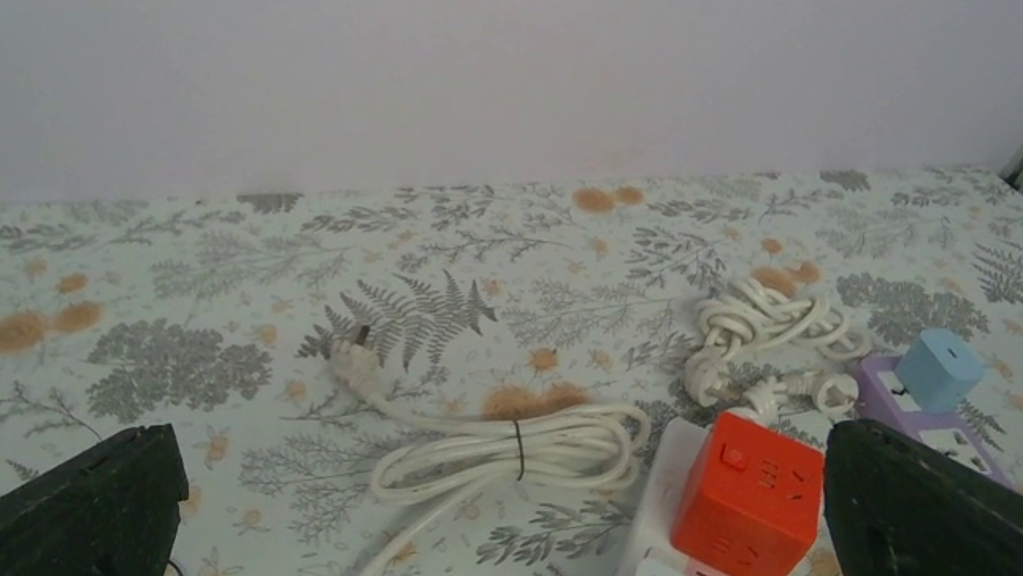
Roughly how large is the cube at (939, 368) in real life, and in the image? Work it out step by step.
True span ≈ 5.2 cm
Edge pixels: (913, 399), (963, 341)
Span in the image = sqrt((963 - 913)^2 + (399 - 341)^2) = 77 px
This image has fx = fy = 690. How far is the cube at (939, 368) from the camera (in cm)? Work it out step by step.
Depth = focal length * true span / span in the image = 690 * 5.2 / 77 = 46.6 cm
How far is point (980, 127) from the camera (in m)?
0.763
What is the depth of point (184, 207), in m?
0.617
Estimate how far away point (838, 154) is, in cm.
74.9
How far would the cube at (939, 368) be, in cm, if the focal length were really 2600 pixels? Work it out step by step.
Depth = focal length * true span / span in the image = 2600 * 5.2 / 77 = 175.6 cm
